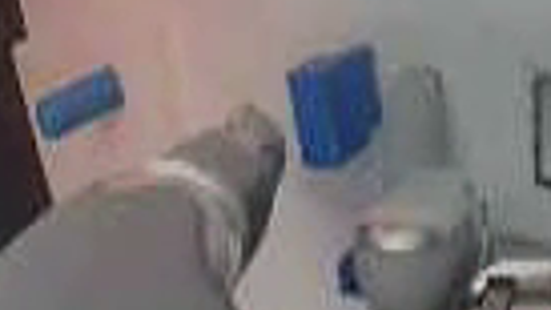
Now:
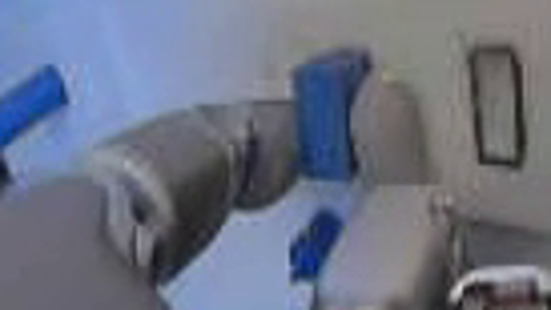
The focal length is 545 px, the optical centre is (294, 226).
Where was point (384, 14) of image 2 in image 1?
[454, 41]
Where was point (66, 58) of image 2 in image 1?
[126, 60]
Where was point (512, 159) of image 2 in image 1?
out of view
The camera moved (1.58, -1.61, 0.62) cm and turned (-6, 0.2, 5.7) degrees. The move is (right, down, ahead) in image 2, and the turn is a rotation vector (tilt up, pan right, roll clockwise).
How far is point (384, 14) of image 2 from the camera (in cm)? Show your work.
In image 1: (454, 41)
Lens distortion: too large to triangulate
Depth by eye: about 12.2 cm
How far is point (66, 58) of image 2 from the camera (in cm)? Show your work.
In image 1: (126, 60)
Lens distortion: too large to triangulate
Depth by eye: about 22.3 cm
